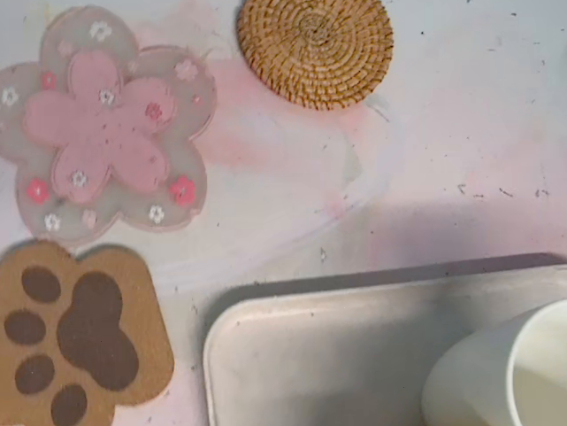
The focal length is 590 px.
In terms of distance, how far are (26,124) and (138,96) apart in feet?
0.244

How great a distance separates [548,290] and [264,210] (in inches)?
7.61

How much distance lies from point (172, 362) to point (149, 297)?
0.040 m

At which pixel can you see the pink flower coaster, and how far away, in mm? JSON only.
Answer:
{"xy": [97, 125], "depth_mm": 377}

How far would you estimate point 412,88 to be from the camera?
0.456 m

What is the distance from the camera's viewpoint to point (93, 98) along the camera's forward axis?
38.2 cm

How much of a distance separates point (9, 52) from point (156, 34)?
0.323ft

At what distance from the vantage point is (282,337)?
0.367 metres

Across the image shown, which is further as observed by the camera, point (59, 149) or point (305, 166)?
point (305, 166)

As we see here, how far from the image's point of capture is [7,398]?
30.7cm

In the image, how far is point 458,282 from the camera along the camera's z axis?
0.407 metres

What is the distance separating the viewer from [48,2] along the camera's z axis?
15.58 inches

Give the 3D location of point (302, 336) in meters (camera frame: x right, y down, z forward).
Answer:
(0.009, 0.073, 0.371)

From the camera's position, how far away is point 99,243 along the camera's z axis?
0.355 m

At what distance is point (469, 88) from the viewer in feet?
1.540

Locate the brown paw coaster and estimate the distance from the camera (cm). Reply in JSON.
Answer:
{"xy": [65, 344], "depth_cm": 32.6}

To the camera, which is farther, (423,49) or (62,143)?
(423,49)

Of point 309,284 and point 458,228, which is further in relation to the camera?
point 458,228

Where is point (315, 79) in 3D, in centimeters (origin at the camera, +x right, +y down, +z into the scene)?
(1.6, -8.1, 43.2)
